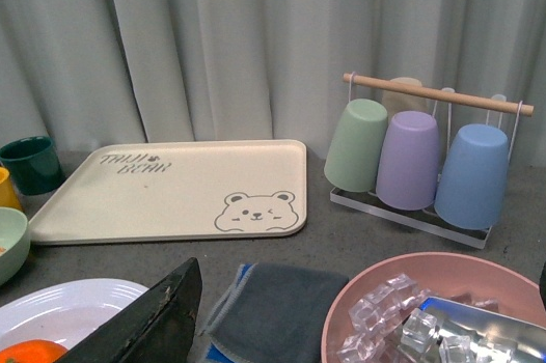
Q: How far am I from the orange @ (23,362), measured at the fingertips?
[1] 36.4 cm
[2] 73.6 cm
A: [1] 36.4 cm
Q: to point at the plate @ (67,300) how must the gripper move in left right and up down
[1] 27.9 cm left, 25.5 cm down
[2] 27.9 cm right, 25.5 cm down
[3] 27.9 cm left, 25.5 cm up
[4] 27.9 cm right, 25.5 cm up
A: [1] 27.9 cm left, 25.5 cm down
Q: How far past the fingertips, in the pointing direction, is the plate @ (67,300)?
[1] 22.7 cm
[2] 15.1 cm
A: [1] 22.7 cm
